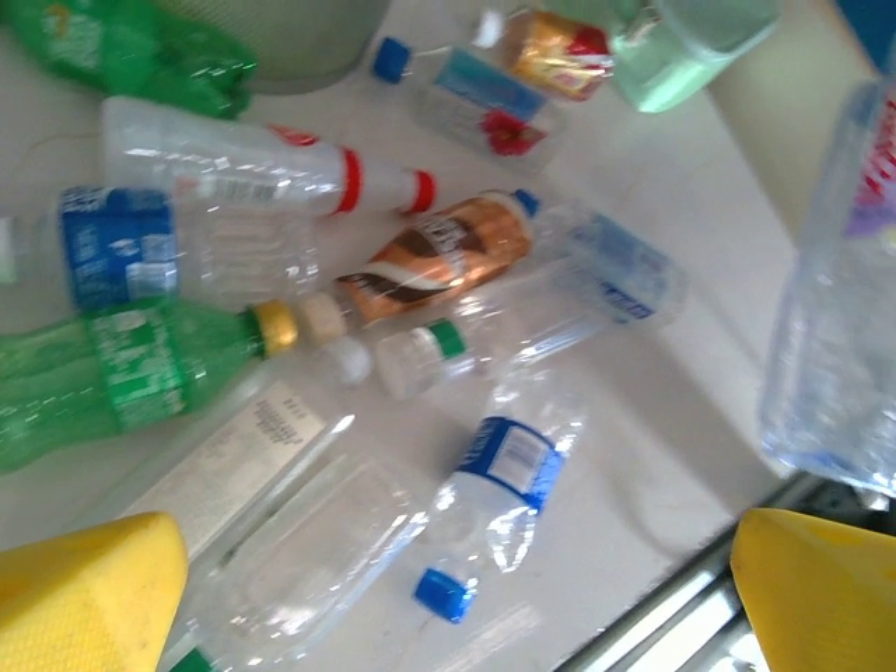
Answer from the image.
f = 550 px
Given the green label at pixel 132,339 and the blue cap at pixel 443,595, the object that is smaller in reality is the blue cap.
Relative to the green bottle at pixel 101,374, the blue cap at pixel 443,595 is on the right in the image.
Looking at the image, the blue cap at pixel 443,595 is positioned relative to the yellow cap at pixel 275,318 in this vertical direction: down.
